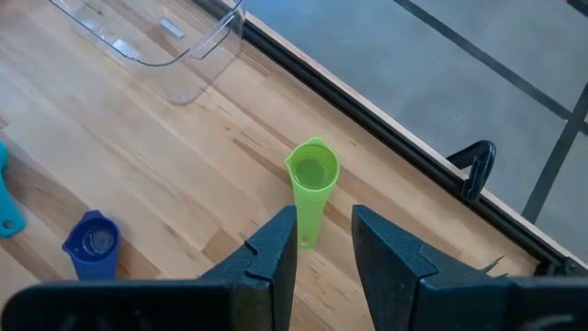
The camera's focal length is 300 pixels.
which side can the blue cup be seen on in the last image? Left
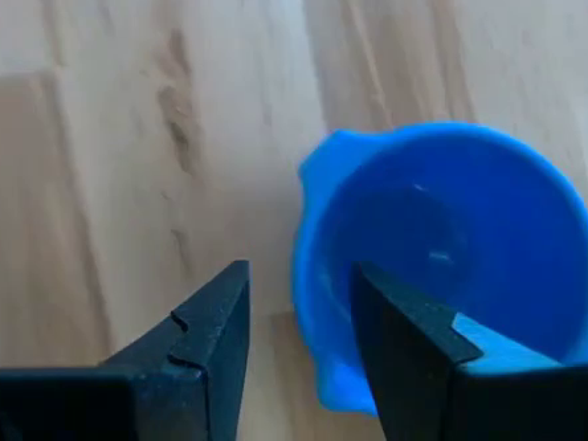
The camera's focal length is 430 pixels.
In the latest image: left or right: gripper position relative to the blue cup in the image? Left
